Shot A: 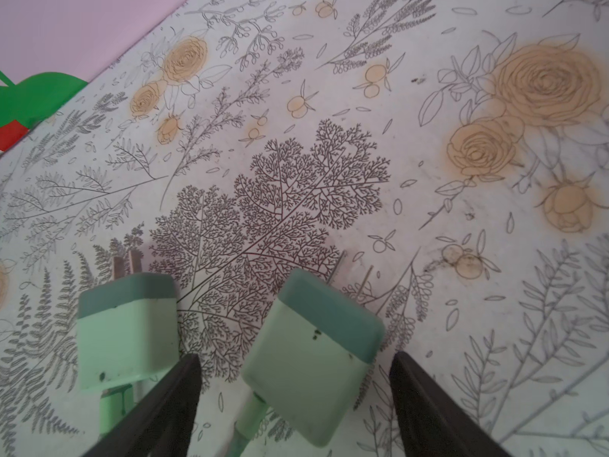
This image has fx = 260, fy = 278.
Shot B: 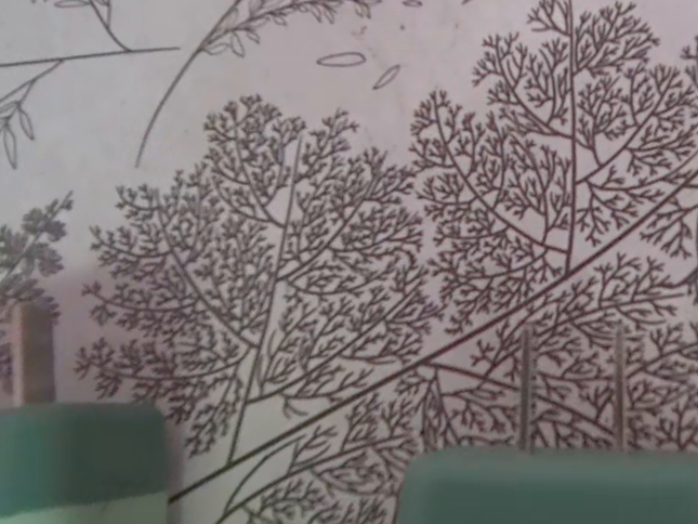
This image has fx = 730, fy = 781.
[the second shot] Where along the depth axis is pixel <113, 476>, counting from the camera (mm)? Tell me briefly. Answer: Somewhere near 119 mm.
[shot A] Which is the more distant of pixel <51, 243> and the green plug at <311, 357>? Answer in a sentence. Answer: That's pixel <51, 243>.
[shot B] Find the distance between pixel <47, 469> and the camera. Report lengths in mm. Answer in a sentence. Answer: Pixel <47, 469> sits about 113 mm away.
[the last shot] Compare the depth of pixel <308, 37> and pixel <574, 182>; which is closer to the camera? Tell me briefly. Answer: Pixel <574, 182>.
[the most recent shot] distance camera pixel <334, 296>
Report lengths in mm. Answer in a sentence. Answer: Pixel <334, 296> sits about 130 mm away.
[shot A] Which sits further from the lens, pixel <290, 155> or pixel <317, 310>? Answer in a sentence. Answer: The farther one is pixel <290, 155>.
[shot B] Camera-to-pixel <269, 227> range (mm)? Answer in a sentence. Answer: It's about 138 mm away.
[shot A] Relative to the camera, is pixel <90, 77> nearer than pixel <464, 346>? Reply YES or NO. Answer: NO
